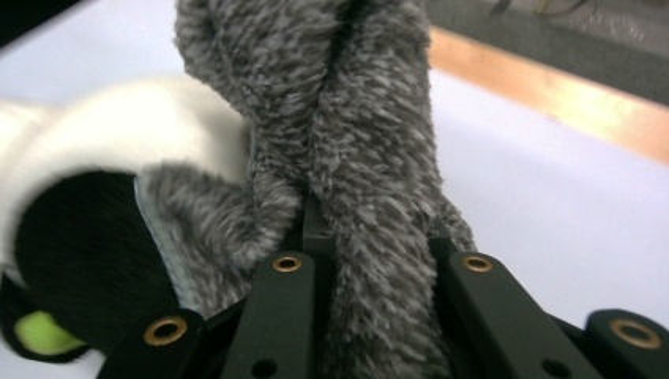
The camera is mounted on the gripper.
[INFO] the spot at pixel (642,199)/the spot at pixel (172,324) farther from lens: spot at pixel (642,199)
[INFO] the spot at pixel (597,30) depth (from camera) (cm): 124.0
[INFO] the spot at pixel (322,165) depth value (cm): 8.5
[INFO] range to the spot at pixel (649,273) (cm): 21.6
